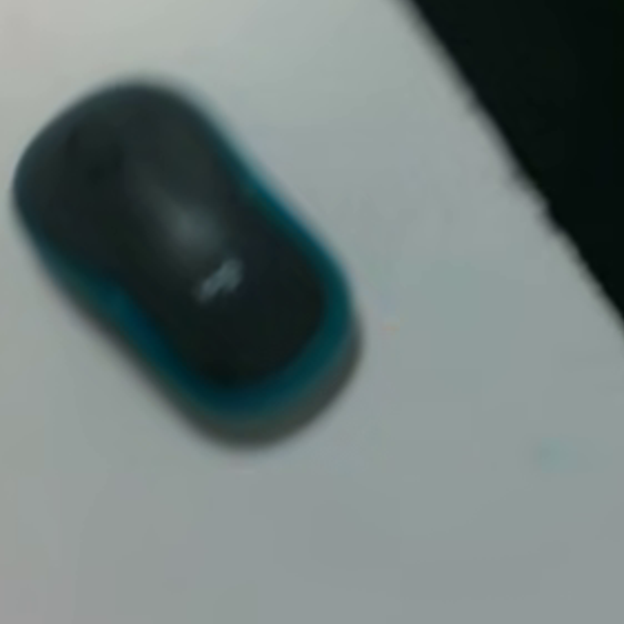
physical length of the mouse at 141,205:
9.6cm.
the mouse at 141,205 width (real):
5.4cm.
depth reading for the mouse at 141,205:
33.0cm.
